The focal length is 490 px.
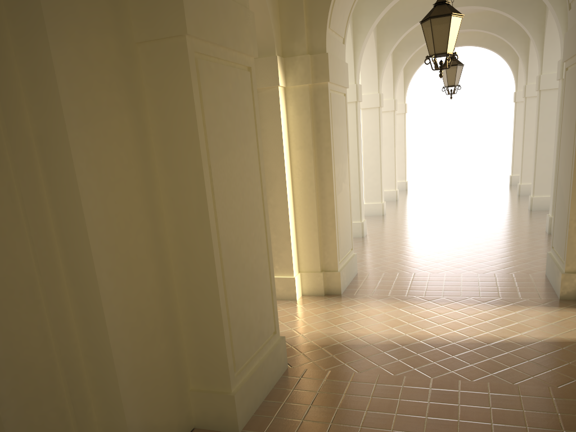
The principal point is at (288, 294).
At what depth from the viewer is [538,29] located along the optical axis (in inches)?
560

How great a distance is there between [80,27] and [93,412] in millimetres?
2902

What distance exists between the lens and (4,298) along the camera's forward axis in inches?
130

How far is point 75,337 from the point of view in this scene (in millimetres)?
3853

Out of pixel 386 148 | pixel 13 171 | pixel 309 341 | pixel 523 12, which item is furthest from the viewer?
pixel 386 148

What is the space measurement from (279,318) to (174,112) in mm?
4377

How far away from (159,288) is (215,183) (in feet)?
3.47

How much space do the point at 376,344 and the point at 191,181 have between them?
356cm

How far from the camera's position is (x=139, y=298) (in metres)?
4.12

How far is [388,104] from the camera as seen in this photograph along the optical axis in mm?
19599

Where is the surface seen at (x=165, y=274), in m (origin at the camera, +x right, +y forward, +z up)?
(-1.12, 4.47, 0.18)

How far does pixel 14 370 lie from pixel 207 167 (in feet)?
7.15

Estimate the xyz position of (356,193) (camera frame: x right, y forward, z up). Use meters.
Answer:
(1.87, 13.49, 2.78)

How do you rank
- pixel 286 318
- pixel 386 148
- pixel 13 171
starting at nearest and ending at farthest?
pixel 13 171 < pixel 286 318 < pixel 386 148

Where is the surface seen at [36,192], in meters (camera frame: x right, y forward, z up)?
(-1.77, 3.48, 0.72)

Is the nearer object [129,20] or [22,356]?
[22,356]

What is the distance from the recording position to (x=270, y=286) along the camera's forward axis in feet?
18.9

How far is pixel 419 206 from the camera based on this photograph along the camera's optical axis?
1862 cm

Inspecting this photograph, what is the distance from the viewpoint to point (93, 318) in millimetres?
3771

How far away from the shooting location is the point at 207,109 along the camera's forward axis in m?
4.23

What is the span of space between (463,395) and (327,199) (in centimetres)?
442

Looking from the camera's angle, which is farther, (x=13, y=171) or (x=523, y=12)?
(x=523, y=12)

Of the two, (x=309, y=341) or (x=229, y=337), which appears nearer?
(x=229, y=337)
